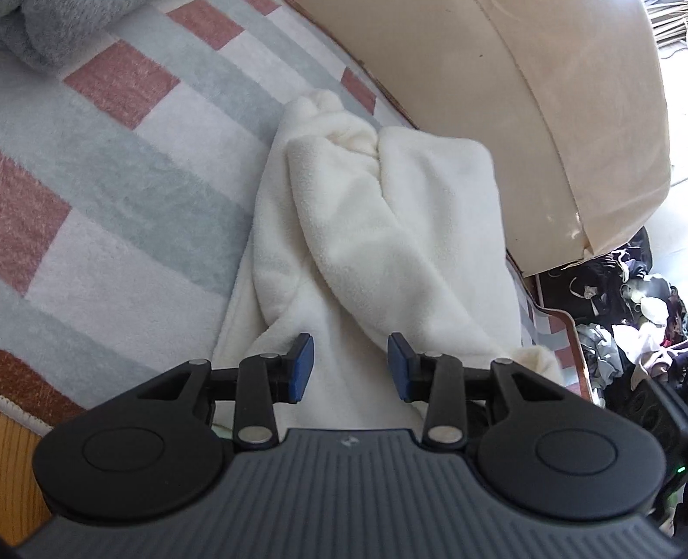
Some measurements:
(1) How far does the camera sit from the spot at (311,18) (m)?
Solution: roughly 0.342m
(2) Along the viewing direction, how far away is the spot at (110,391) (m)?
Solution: roughly 0.121m
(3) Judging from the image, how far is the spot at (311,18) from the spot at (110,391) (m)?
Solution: roughly 0.486m
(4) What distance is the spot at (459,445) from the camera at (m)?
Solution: roughly 0.057m
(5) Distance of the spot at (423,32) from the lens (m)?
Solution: roughly 0.345m
